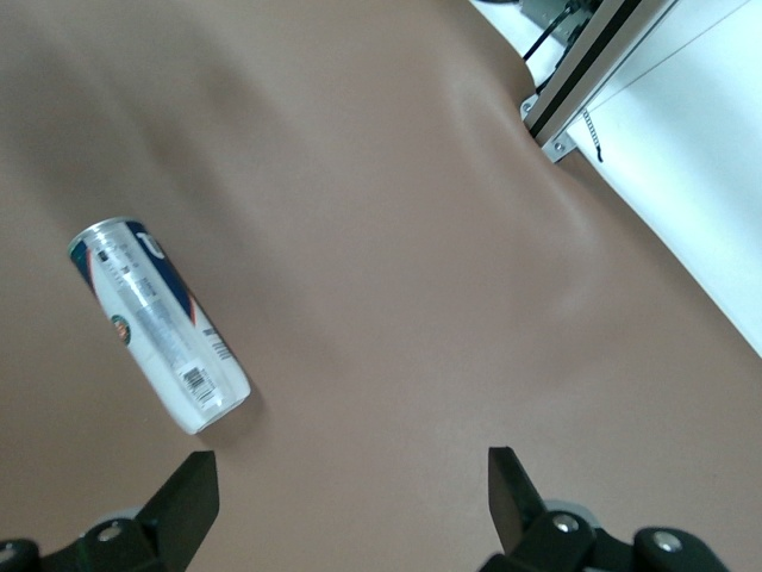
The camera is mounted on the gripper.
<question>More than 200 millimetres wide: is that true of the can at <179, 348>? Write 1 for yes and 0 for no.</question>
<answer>0</answer>
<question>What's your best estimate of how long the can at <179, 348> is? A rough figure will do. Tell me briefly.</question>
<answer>215 millimetres, roughly.</answer>
